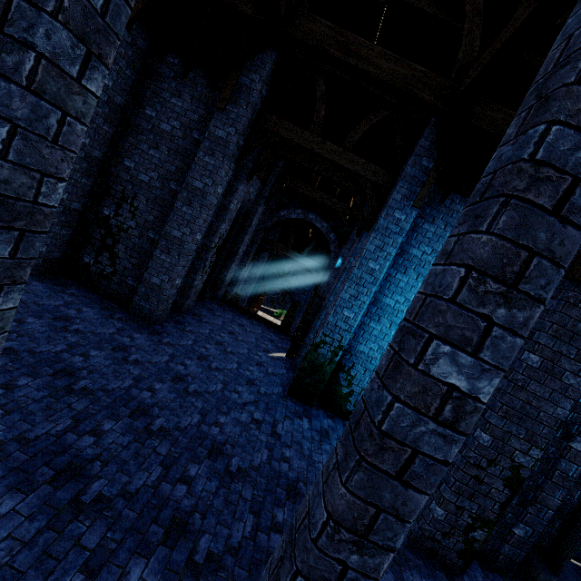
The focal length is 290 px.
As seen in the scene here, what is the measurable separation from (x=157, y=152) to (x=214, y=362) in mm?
6227

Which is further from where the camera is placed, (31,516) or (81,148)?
(81,148)

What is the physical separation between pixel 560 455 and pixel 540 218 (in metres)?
6.32

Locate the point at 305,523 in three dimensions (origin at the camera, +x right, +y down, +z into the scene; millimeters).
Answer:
(98, 1526, 1903)

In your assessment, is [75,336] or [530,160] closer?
[530,160]

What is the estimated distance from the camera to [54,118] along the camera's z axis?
5.86 ft

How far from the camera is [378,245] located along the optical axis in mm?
7871

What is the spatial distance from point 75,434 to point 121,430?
60cm

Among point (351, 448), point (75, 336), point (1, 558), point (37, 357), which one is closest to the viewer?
point (351, 448)

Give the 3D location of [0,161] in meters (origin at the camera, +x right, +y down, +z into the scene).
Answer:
(-1.66, -0.74, 1.66)

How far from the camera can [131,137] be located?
8336mm

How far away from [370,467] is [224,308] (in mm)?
12770

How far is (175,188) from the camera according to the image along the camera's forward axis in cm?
838

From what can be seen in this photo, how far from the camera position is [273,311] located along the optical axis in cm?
3506

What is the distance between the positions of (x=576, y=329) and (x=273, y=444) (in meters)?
5.72

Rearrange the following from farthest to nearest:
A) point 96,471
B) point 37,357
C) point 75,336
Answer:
point 75,336 > point 37,357 > point 96,471

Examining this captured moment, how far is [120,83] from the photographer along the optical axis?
766 cm

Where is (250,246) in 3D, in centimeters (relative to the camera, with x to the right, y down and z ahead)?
(-233, -254, 1677)

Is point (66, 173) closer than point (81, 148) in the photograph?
Yes

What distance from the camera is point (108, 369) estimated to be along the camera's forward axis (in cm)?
575

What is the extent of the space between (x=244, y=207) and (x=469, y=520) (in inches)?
442

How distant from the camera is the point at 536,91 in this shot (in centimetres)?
170

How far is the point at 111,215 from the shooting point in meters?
8.56
